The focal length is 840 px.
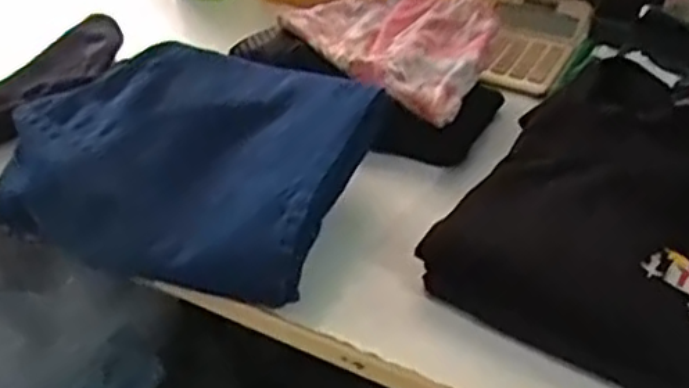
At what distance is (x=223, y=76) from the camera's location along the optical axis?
26.43 inches

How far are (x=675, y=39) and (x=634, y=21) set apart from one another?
46 mm

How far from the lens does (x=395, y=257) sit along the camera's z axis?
603 mm

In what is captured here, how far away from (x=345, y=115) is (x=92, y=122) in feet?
0.604

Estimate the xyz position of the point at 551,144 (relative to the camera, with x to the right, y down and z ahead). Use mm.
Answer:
(158, -38, 652)

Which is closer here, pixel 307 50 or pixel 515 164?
pixel 515 164

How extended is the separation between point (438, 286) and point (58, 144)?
0.280m

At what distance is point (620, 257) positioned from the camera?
1.931 feet

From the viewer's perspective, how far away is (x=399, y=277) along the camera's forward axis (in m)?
0.586

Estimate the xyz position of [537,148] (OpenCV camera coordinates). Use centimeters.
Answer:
(14.8, -3.5, 65.4)

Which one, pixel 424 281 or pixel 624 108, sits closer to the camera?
pixel 424 281

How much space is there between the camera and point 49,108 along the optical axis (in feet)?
2.011

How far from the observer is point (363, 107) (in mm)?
622

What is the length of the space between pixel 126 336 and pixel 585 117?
62.6 cm

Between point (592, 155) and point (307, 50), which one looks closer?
point (592, 155)

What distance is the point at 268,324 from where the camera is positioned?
0.549 metres

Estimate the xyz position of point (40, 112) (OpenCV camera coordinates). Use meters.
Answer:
(-0.220, -0.059, 0.605)

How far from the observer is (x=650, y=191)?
24.90 inches

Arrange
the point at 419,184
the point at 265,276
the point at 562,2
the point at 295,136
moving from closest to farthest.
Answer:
the point at 265,276 < the point at 295,136 < the point at 419,184 < the point at 562,2

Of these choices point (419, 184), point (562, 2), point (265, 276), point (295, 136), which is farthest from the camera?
point (562, 2)

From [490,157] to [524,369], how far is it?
0.678 feet

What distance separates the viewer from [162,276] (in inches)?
21.61

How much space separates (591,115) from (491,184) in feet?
0.321
